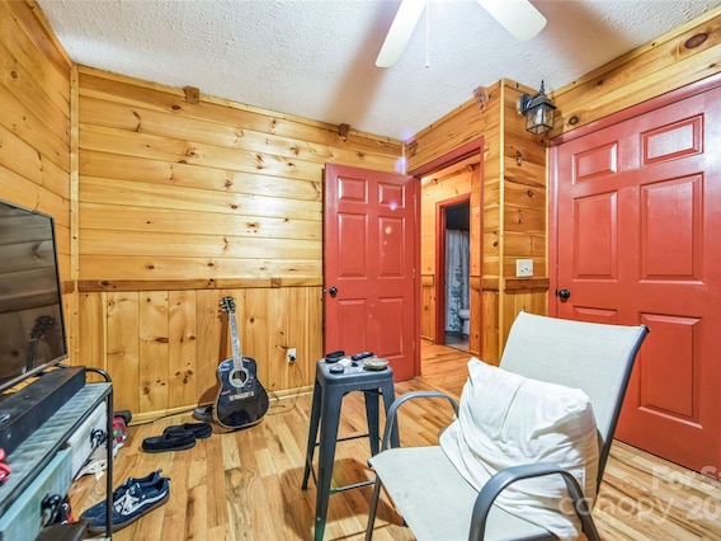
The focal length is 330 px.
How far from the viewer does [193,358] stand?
8.56 ft

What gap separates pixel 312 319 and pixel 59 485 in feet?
7.02

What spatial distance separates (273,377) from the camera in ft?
9.40

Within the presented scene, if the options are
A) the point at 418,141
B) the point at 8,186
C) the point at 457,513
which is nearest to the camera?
the point at 457,513

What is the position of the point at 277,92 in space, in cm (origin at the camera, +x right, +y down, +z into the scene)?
(-62, -135, 256)

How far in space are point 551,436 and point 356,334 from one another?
2168 millimetres

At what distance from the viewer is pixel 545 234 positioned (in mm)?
2462

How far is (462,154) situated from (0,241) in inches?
104

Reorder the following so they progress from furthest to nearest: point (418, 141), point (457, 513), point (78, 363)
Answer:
1. point (418, 141)
2. point (78, 363)
3. point (457, 513)

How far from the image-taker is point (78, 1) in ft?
5.75

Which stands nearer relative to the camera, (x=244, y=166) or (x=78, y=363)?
(x=78, y=363)

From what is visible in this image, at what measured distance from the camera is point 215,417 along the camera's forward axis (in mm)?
2400

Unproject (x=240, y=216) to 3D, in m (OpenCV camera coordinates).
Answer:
(-0.97, -0.44, 2.75)

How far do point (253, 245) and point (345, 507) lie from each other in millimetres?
1975

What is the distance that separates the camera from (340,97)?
2.60m

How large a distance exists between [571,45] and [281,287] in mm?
2620

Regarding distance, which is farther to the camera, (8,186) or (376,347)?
(376,347)

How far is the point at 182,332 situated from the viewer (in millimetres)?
2576

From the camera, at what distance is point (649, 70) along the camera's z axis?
189 cm

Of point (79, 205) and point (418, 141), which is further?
point (418, 141)

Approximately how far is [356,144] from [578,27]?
1.89 metres

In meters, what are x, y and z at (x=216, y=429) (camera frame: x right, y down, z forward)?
(-0.98, 1.09, 2.34)

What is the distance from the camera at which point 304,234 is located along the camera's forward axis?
299cm
